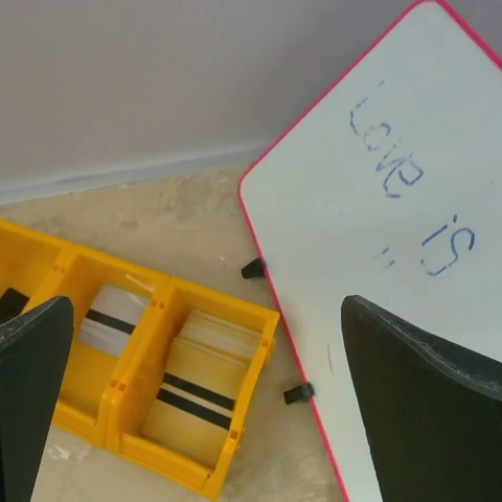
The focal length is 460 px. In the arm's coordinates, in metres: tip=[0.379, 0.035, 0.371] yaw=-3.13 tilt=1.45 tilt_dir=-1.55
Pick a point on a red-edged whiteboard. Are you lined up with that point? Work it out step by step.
Red-edged whiteboard: pixel (471, 209)
Going straight down, the gripper lands at: (248, 460)
Gap right in the picture ≈ 0.190 m
Gap up in the picture ≈ 0.153 m
Picture right, in the arm's axes = (cos(yaw), sin(yaw)) = (cos(-3.13), sin(-3.13)) = (-1.000, -0.012)
Picture up, in the arm's axes = (-sin(yaw), cos(yaw)) = (0.012, -1.000)
Move = gap right · picture right + gap up · picture up = 0.190 · (-1.000, -0.012) + 0.153 · (0.012, -1.000) = (-0.188, -0.155) m
New position = tip + move = (0.379, 0.035) + (-0.188, -0.155) = (0.191, -0.120) m
Length of the move = √((-0.188)² + (-0.155)²) = 0.244 m
Lined up (within 0.02 m)? 0.244 ≥ 0.02, so no
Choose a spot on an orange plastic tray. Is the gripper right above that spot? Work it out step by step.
Orange plastic tray: pixel (31, 246)
Going straight down, the gripper lands at: (248, 460)
Gap right in the picture ≈ -0.243 m
Gap up in the picture ≈ 0.230 m
Picture right, in the arm's axes = (cos(yaw), sin(yaw)) = (cos(-3.13), sin(-3.13)) = (-1.000, -0.012)
Picture up, in the arm's axes = (-sin(yaw), cos(yaw)) = (0.012, -1.000)
Move = gap right · picture right + gap up · picture up = -0.243 · (-1.000, -0.012) + 0.230 · (0.012, -1.000) = (0.246, -0.227) m
New position = tip + move = (0.379, 0.035) + (0.246, -0.227) = (0.625, -0.192) m
Length of the move = √(0.246² + (-0.227)²) = 0.335 m
Lined up (within 0.02 m)? 0.335 ≥ 0.02, so no
